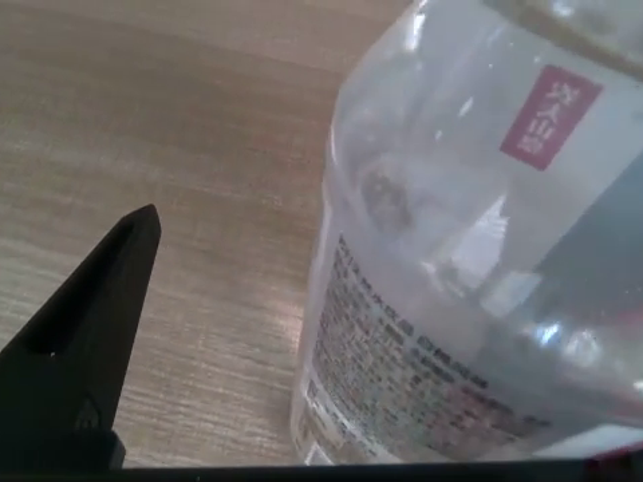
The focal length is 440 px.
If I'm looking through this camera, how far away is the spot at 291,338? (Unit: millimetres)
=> About 196 mm
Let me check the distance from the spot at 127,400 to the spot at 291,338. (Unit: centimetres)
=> About 7.4 cm
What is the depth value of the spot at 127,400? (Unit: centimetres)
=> About 17.4 cm
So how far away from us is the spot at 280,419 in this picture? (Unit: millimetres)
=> About 182 mm
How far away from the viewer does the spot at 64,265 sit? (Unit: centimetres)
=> About 18.9 cm
